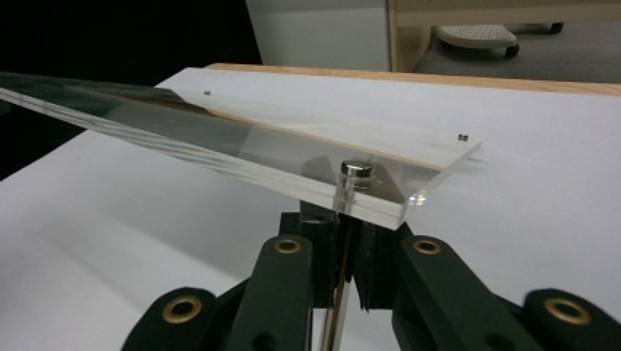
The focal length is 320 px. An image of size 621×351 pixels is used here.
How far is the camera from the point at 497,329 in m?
0.05

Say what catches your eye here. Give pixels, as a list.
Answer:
- metal studs (356, 170)

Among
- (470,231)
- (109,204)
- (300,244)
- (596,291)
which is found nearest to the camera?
(300,244)

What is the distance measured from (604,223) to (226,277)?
0.850 feet

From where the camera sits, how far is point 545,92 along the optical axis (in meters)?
0.33

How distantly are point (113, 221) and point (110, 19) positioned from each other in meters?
0.84

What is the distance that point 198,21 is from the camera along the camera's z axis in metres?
1.10

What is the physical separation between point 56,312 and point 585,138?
1.468 feet

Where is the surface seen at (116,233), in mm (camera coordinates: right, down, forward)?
(-181, 55, 296)

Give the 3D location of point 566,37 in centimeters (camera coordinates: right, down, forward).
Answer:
(126.2, -68.1, 155.7)

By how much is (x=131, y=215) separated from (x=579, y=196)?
14.92 inches

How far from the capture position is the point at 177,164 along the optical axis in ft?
1.20

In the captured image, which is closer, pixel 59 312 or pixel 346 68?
pixel 59 312

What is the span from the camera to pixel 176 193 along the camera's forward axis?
1.064ft

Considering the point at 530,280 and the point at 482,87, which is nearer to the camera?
the point at 530,280

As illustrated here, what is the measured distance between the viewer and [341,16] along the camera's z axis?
135.5 cm

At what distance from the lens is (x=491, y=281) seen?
19.3cm

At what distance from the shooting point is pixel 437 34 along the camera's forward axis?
1.83m
